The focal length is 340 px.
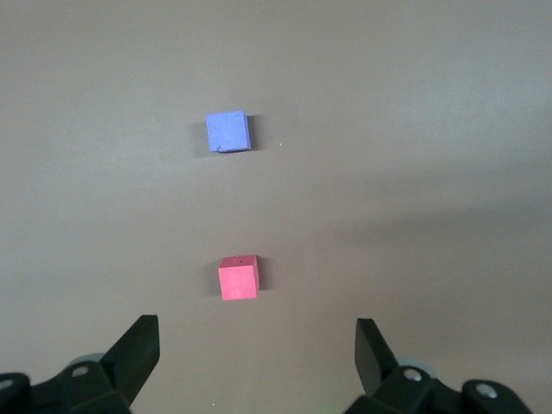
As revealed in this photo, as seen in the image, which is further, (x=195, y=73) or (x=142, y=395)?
(x=142, y=395)

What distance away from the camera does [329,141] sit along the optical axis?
586 millimetres

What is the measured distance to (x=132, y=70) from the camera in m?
0.57

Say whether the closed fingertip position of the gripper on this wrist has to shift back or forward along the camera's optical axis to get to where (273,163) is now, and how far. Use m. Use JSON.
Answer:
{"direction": "forward", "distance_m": 0.429}

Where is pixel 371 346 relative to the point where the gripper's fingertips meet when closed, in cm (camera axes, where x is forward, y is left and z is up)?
(-3.9, -4.5, 1.1)

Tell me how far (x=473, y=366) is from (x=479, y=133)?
44.6cm

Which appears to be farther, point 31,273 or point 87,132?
point 31,273

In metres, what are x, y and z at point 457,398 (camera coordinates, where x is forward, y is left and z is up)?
(0.101, -0.054, -0.057)

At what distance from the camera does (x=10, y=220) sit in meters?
0.61

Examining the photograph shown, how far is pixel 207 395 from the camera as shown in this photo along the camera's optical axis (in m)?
0.66

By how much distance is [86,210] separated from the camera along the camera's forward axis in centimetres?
60.9

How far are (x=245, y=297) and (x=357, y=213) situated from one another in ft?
0.81

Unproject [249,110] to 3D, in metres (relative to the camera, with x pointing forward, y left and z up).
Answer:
(0.580, 0.050, 0.173)

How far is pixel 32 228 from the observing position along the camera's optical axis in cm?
61.5

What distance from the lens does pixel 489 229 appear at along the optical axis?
1.986ft

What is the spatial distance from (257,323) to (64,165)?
1.505 feet

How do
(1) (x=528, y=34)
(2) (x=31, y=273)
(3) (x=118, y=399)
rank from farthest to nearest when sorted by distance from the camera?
(2) (x=31, y=273) > (1) (x=528, y=34) > (3) (x=118, y=399)

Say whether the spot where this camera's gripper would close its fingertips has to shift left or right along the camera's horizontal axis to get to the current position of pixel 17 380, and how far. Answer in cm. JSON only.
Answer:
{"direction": "left", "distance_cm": 7.9}

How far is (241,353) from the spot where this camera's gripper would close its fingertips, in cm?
53.3

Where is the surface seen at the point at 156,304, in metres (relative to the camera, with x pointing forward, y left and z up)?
(0.636, 0.233, -0.178)

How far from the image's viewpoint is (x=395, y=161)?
0.59m

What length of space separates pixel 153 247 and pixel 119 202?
0.340 feet

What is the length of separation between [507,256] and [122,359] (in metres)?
0.69

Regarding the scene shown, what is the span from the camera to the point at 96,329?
64.4cm

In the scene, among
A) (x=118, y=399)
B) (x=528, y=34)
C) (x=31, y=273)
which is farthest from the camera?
(x=31, y=273)

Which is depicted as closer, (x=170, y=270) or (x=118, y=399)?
(x=118, y=399)

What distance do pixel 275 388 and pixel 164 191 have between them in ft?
1.44
